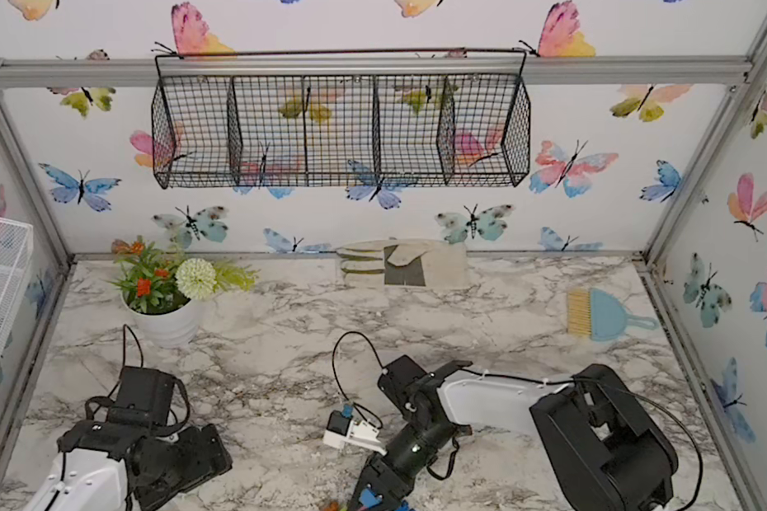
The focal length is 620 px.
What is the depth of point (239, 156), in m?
1.02
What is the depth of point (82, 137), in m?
1.06
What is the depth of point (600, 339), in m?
1.11
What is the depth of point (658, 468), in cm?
56.9
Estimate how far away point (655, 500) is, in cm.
58.9
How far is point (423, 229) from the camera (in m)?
1.24
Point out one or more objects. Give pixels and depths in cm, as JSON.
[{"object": "beige folded cloth stack", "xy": [439, 264], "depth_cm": 122.6}]
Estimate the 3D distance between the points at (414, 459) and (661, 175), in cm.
72.8
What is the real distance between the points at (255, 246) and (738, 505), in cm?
93.5
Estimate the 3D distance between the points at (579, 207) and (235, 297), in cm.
67.5
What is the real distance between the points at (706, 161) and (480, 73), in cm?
44.9
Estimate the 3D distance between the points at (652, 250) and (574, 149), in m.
0.31
